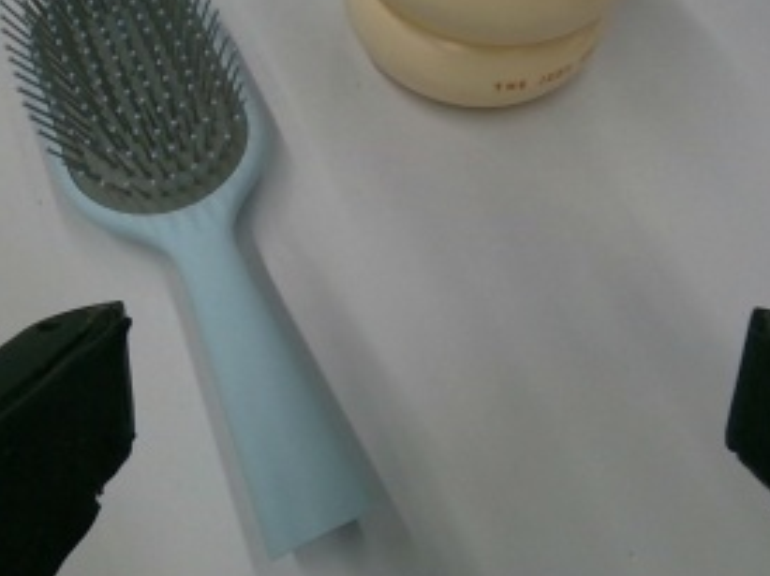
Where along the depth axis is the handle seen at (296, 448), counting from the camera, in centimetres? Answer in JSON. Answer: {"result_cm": 16.4}
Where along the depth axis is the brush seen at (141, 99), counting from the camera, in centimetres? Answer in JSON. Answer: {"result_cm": 19.9}
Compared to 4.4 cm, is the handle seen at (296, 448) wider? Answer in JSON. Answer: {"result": false}
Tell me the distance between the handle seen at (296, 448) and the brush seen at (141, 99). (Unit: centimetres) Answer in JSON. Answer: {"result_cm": 12.2}
